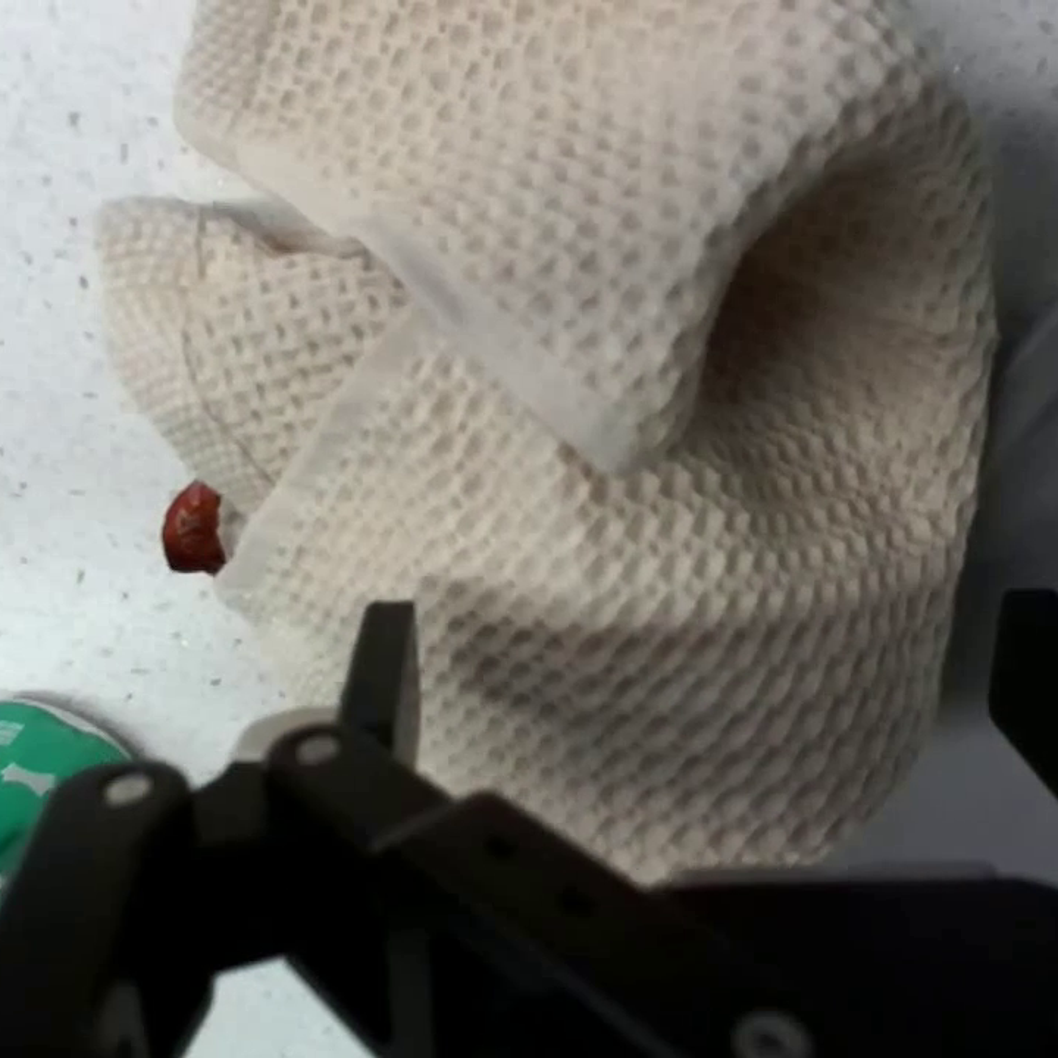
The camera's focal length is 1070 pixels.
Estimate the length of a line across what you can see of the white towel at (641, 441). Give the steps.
Real span ≈ 14.0 cm
Edge pixels: (168, 441), (983, 441)
Apparent span = 983 - 168 = 815 px
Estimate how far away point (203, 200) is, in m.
0.208
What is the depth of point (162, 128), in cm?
20.3
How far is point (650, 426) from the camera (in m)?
0.145
